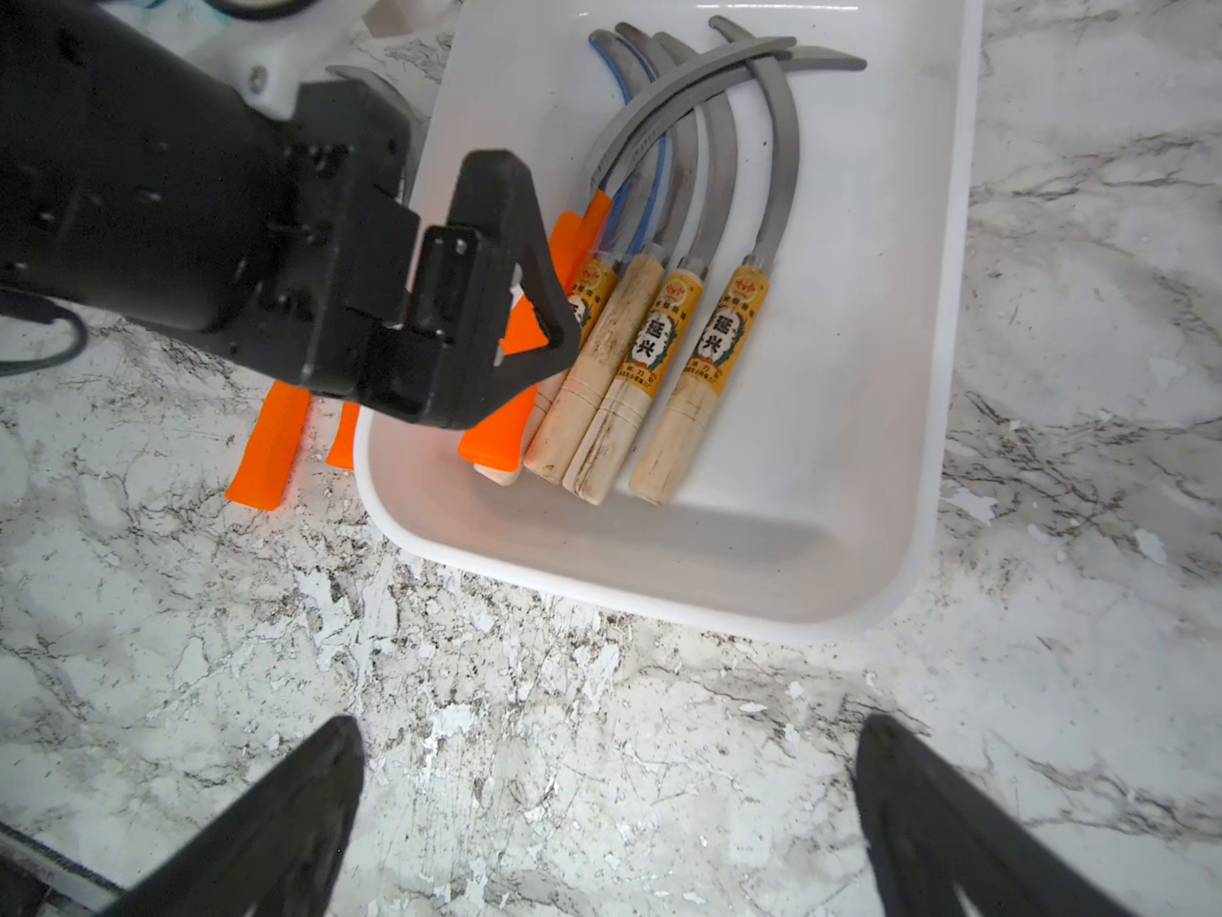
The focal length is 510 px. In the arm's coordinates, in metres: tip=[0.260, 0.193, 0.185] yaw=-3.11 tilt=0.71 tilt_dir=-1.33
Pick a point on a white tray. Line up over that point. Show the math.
White tray: pixel (787, 542)
Going straight down, the gripper lands at: (656, 642)
Error right in the picture ≈ 0.067 m
Error up in the picture ≈ 0.048 m
Picture right, in the arm's axes = (cos(yaw), sin(yaw)) = (cos(-3.11), sin(-3.11)) = (-1.000, -0.032)
Picture up, in the arm's axes = (-sin(yaw), cos(yaw)) = (0.032, -1.000)
Move = error right · picture right + error up · picture up = 0.067 · (-1.000, -0.032) + 0.048 · (0.032, -1.000) = (-0.065, -0.050) m
New position = tip + move = (0.260, 0.193) + (-0.065, -0.050) = (0.195, 0.143) m
Length of the move = √((-0.065)² + (-0.050)²) = 0.082 m
Lined up before moving (within 0.02 m)? 0.082 ≥ 0.02, so no
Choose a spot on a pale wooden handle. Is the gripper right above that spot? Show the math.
Pale wooden handle: pixel (573, 409)
Going straight down, the gripper lands at: (656, 642)
Error right in the picture ≈ -0.040 m
Error up in the picture ≈ 0.111 m
Picture right, in the arm's axes = (cos(yaw), sin(yaw)) = (cos(-3.11), sin(-3.11)) = (-1.000, -0.032)
Picture up, in the arm's axes = (-sin(yaw), cos(yaw)) = (0.032, -1.000)
Move = error right · picture right + error up · picture up = -0.040 · (-1.000, -0.032) + 0.111 · (0.032, -1.000) = (0.044, -0.110) m
New position = tip + move = (0.260, 0.193) + (0.044, -0.110) = (0.304, 0.083) m
Length of the move = √(0.044² + (-0.110)²) = 0.118 m
Lined up (within 0.02 m)? 0.118 ≥ 0.02, so no
